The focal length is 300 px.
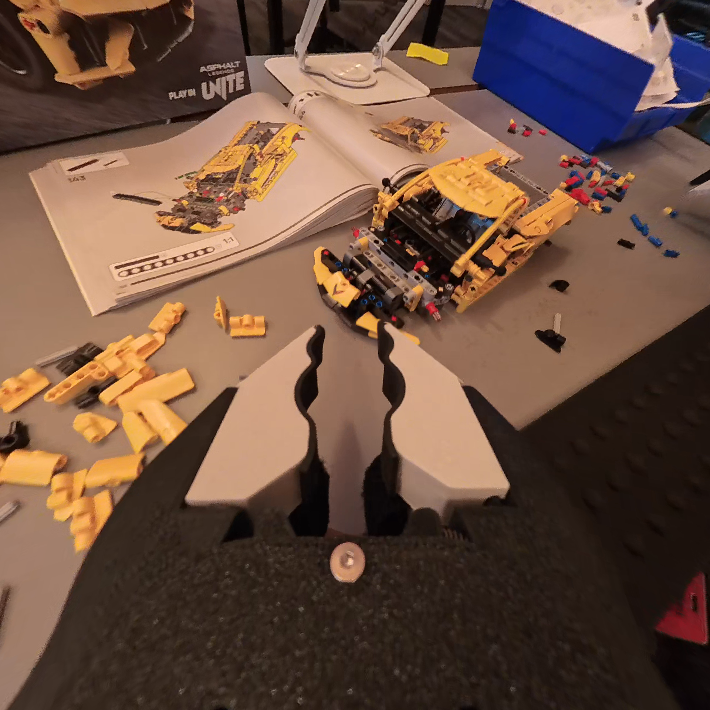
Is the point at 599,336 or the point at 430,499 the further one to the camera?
the point at 599,336

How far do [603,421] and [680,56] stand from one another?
25.74 inches

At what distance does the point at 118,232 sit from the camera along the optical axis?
246mm

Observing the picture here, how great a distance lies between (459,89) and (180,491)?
2.267ft

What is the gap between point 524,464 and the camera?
70 millimetres

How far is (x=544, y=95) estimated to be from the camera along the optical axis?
0.455 metres

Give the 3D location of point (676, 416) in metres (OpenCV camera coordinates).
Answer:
(0.217, 0.042, 0.201)

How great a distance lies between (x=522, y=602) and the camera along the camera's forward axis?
0.149 feet

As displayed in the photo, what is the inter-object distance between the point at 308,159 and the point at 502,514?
0.328m

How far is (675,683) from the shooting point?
131 mm

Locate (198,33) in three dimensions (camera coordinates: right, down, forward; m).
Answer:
(-0.162, -0.333, 0.309)

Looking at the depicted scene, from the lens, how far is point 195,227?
0.262 metres

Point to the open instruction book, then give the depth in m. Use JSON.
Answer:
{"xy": [215, 192], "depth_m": 0.285}

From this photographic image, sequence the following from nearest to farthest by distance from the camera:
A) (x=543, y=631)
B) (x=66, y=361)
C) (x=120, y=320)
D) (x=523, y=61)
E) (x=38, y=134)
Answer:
(x=543, y=631)
(x=66, y=361)
(x=120, y=320)
(x=38, y=134)
(x=523, y=61)

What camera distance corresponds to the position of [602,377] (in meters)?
0.227

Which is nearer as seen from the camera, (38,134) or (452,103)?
(38,134)

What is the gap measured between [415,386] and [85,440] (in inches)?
7.61

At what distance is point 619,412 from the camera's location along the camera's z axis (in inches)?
7.90
